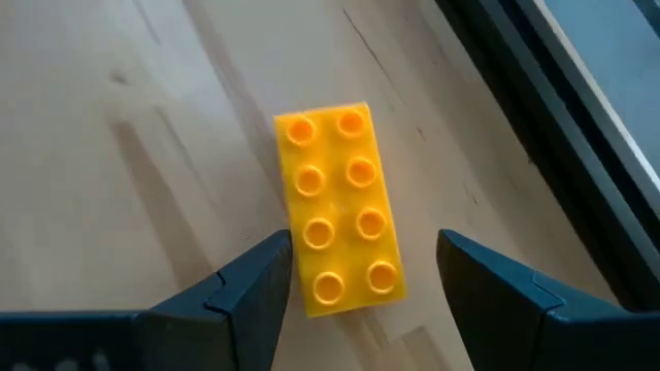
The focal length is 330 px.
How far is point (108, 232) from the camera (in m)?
0.117
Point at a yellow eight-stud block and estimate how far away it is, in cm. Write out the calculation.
Position in the image: (340, 206)
Edge pixels: (319, 110), (358, 308)
Size in pixels = sqrt((358 - 319)^2 + (308 - 110)^2) = 202 px
Physical size: about 6.1 cm
Distance from the camera = focal length * physical size / size in pixels = 330 * 6.1 / 202 = 10.0 cm
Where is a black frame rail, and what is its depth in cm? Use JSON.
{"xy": [546, 93], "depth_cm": 12.6}
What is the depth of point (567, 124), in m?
0.124
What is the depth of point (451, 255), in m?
0.093
